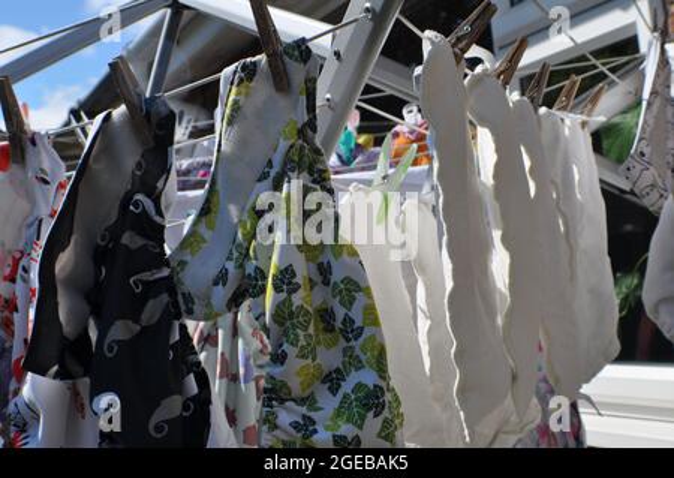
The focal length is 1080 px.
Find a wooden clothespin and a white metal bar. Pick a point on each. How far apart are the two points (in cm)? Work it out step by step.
Wooden clothespin: at (132, 98), depth ≈ 79.9 cm
White metal bar: at (165, 50), depth ≈ 128.7 cm
Difference in the image plane ≈ 13.2 cm
Depth difference = 128.7 - 79.9 = 48.8 cm
Total distance = √(difference in the image plane² + depth difference²) = √(13.2² + 48.8²) = 50.6 cm
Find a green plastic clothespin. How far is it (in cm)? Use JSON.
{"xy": [393, 179], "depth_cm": 98.5}
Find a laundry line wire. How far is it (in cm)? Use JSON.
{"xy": [213, 78], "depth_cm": 81.3}
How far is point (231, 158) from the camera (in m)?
0.793
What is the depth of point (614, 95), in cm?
113.2
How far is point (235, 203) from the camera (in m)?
0.785
